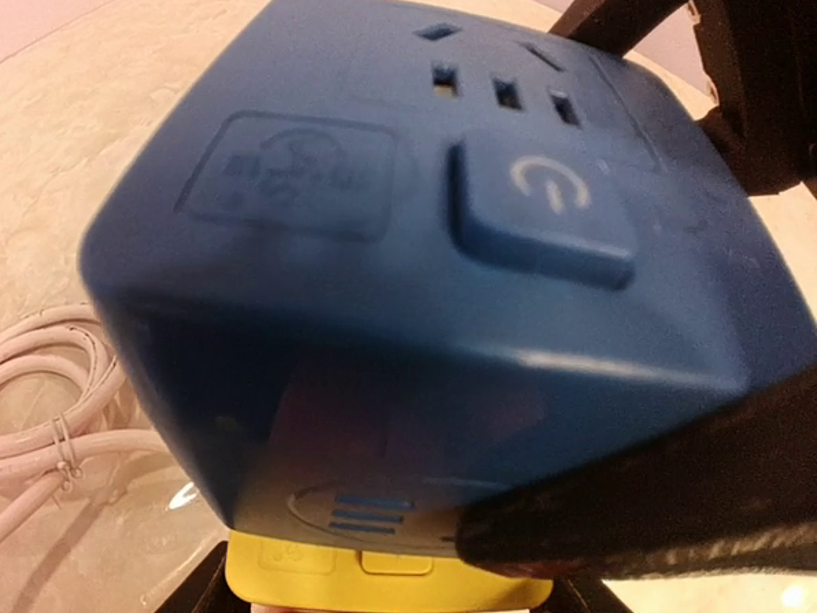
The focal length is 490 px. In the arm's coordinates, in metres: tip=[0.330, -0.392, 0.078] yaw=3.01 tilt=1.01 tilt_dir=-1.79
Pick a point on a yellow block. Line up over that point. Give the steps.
Yellow block: at (270, 572)
Spot straight below the gripper: (385, 563)
Offset right in the picture ≈ -0.023 m
Offset up in the picture ≈ -0.003 m
Picture right, in the arm's axes = (cos(yaw), sin(yaw)) = (cos(3.01), sin(3.01)) = (-0.991, 0.131)
Picture up, in the arm's axes = (-sin(yaw), cos(yaw)) = (-0.131, -0.991)
Move = offset right * picture right + offset up * picture up = -0.023 * (-0.991, 0.131) + (-0.003) * (-0.131, -0.991) = (0.023, 0.000) m
Target = tip + move = (0.330, -0.392) + (0.023, 0.000) = (0.353, -0.392) m
Distance to move = sqrt(0.023^2 + 0.000^2) = 0.023 m
Lined up to begin with (within 0.02 m)? 0.023 >= 0.02, so no
